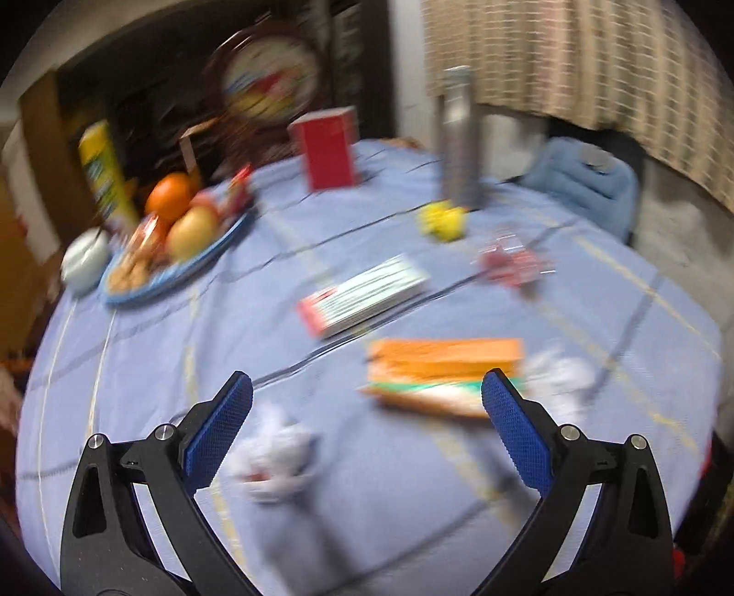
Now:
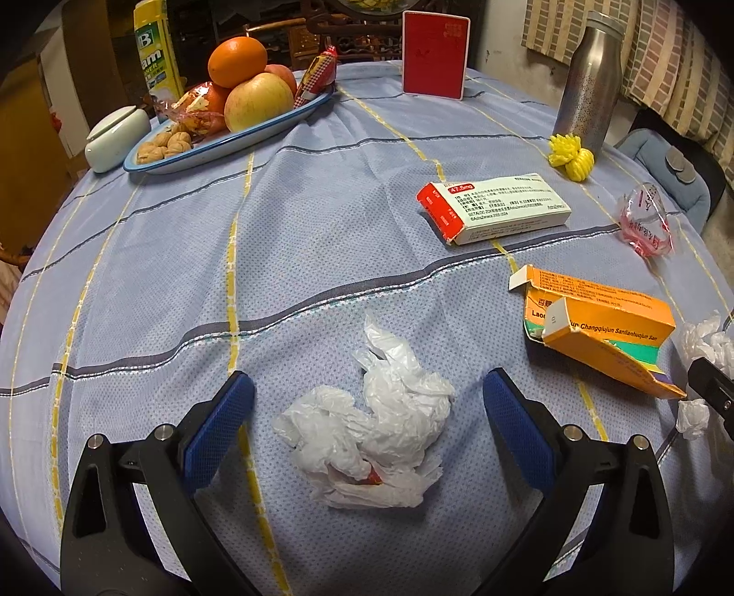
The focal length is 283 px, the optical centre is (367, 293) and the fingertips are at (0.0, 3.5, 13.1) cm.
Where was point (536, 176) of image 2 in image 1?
[400, 257]
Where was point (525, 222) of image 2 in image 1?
[380, 305]
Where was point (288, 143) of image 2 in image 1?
[220, 269]
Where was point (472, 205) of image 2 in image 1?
[335, 306]
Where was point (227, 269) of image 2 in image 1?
[189, 379]
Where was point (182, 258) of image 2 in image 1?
[159, 373]
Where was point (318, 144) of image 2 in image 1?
[242, 265]
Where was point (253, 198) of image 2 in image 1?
[200, 322]
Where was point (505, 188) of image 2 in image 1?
[363, 283]
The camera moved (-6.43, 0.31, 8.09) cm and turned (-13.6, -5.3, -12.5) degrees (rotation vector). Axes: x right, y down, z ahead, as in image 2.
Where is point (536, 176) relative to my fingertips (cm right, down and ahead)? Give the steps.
In image 1: (400, 257)
Lens distortion: too large to triangulate
Depth ≈ 17.9 cm
Right of the camera ≈ 13.2 cm
Down from the camera ≈ -9.2 cm
From the fingertips = (right, down, depth) - fingertips = (13.2, -9.2, 17.9) - (0.0, 3.5, 13.1) = (13.2, -12.7, 4.8) cm
Between the fingers? no
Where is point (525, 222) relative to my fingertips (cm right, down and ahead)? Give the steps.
In image 1: (380, 305)
Lens distortion: too large to triangulate
Depth ≈ 15.6 cm
Right of the camera ≈ 10.0 cm
Down from the camera ≈ -4.5 cm
From the fingertips = (right, down, depth) - fingertips = (10.0, -4.5, 15.6) - (0.0, 3.5, 13.1) = (10.0, -8.0, 2.5) cm
Between the fingers? no
